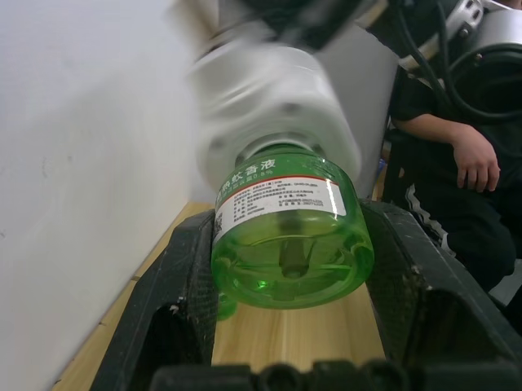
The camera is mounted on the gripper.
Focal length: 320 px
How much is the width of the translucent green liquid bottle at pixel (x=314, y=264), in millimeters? 37 mm.
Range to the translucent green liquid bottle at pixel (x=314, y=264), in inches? 3.2 in.
